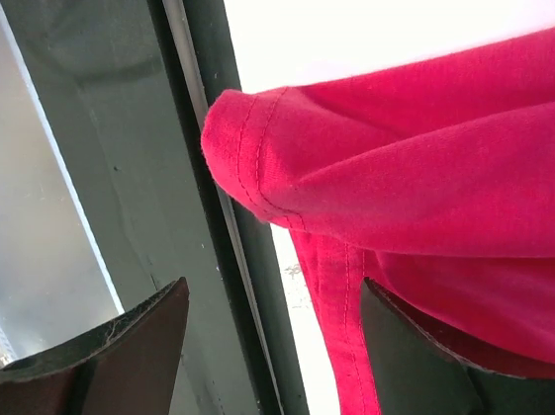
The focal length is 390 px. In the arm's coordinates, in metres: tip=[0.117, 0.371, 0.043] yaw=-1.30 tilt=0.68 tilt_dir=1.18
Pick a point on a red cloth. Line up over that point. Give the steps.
Red cloth: pixel (436, 178)
Where the gripper would land: (309, 259)
Offset right in the picture ≈ 0.051 m
Offset up in the picture ≈ 0.054 m
Picture right, in the arm's axes = (cos(yaw), sin(yaw)) = (cos(-1.30), sin(-1.30)) = (0.267, -0.964)
Picture up, in the arm's axes = (-sin(yaw), cos(yaw)) = (0.964, 0.267)
Move = offset right × picture right + offset up × picture up = 0.051 × (0.267, -0.964) + 0.054 × (0.964, 0.267) = (0.066, -0.035) m
New position = tip + move = (0.117, 0.371) + (0.066, -0.035) = (0.183, 0.336) m
Length of the move = √(0.066² + (-0.035)²) = 0.075 m
Lined up to begin with (within 0.02 m)? 0.075 ≥ 0.02, so no
